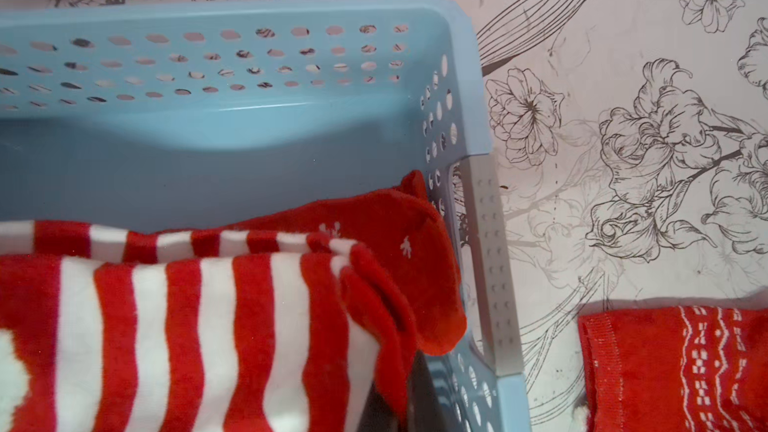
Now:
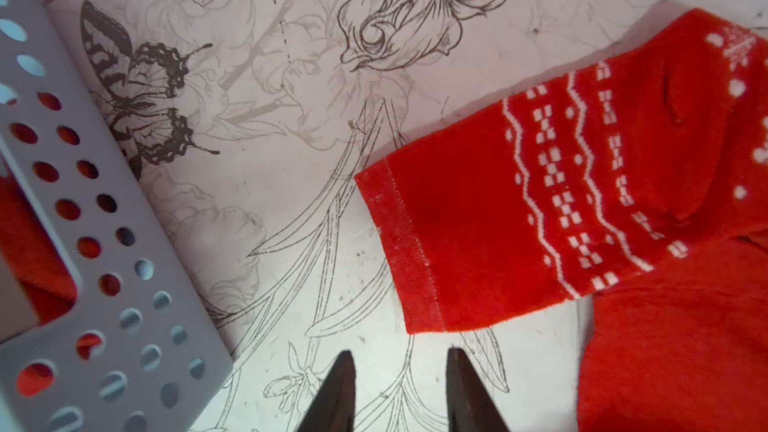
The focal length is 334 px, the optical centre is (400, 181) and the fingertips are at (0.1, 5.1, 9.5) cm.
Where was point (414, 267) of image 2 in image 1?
[612, 398]
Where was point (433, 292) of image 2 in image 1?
[621, 421]
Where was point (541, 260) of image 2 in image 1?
[683, 422]
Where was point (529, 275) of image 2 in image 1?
[676, 430]
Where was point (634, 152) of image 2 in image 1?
[748, 372]
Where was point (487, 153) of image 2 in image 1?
[670, 338]
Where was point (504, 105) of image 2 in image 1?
[681, 311]
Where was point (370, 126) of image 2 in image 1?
[591, 285]
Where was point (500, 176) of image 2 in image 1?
[672, 356]
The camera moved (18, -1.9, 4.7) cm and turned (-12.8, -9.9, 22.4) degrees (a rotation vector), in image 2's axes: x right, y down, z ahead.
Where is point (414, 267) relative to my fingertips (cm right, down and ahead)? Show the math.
Same point in image 1: (612, 398)
Lens distortion: small
Corrected for the turn = (612, 398) rotated by (12.8, 9.9, -22.4) degrees = (738, 220)
Shift in x = 738 - 414 = 324 px
Pixels from centre = 738 - 400 = 338 px
Depth = (focal length * move right - pixels from centre * move ahead) / shift = (334 * 18 - 338 * 4.7) / 324 = (6012 - 1588.6) / 324 = 4423.4 / 324 = 13.7 cm
Right of the camera ~ 0.6 cm
Down from the camera ~ 3.3 cm
From the fingertips = (right, down, depth) - fingertips = (0.6, 3.3, 13.7) - (0.1, 5.1, 9.5) = (0.5, -1.8, 4.2) cm
Between the fingers? no
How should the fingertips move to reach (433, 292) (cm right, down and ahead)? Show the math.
Same point in image 1: (621, 421)
Lens distortion: small
Corrected for the turn = (621, 421) rotated by (12.8, 9.9, -22.4) degrees = (754, 238)
Shift in x = 754 - 433 = 321 px
Pixels from centre = 754 - 400 = 354 px
Depth = (focal length * move right - pixels from centre * move ahead) / shift = (334 * 18 - 354 * 4.7) / 321 = (6012 - 1663.8) / 321 = 4348.2 / 321 = 13.5 cm
Right of the camera ~ 1.4 cm
Down from the camera ~ 4.2 cm
From the fingertips = (right, down, depth) - fingertips = (1.4, 4.2, 13.5) - (0.1, 5.1, 9.5) = (1.3, -0.9, 4.0) cm
Between the fingers? no
